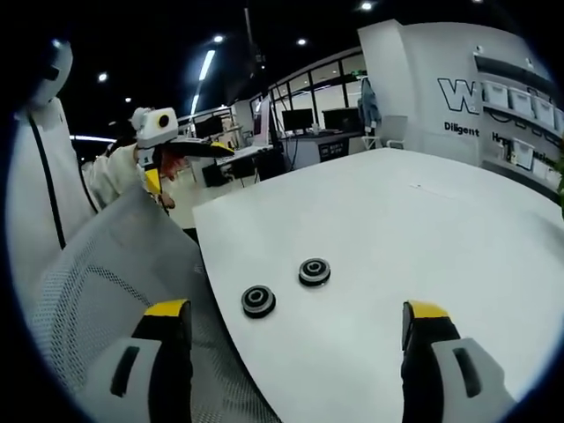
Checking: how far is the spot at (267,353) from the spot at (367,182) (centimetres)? 53.0 cm
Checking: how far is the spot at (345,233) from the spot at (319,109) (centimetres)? 447.7 cm
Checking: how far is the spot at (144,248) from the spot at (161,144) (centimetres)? 18.2 cm
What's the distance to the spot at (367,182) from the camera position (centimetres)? 54.4 cm
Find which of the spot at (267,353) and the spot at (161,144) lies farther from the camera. the spot at (161,144)
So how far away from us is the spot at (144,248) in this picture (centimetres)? 21.9 cm
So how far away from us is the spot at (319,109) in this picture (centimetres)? 393.3 cm
